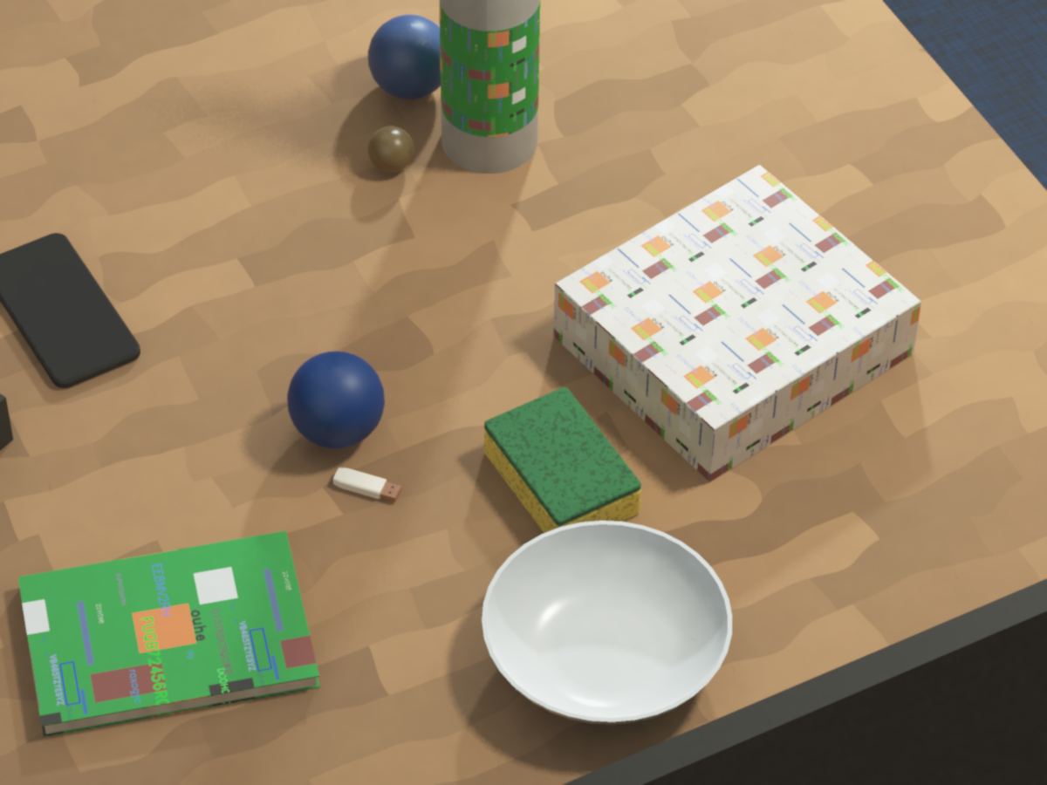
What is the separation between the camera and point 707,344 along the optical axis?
228.3 cm

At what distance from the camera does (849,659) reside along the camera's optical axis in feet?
7.132

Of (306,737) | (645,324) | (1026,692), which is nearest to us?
(1026,692)

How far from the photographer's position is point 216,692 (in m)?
2.136

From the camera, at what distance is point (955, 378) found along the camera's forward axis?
234.2cm

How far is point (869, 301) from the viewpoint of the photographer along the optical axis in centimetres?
231.2

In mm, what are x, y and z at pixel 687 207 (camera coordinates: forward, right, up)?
(2373, 122, 138)

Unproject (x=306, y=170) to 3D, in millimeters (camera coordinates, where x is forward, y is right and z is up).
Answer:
(2478, -169, 173)

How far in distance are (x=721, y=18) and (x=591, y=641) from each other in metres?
0.644

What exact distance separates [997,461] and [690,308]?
247 mm

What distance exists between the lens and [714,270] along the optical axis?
2.331 metres

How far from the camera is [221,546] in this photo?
87.28 inches

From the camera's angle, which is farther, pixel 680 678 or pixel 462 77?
pixel 462 77

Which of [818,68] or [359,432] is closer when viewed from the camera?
[359,432]

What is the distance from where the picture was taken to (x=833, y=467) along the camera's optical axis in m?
2.285

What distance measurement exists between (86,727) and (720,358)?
51.9 cm

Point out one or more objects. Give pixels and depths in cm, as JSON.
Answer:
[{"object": "phone", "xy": [63, 311], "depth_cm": 236.7}]

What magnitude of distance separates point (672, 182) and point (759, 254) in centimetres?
15.5
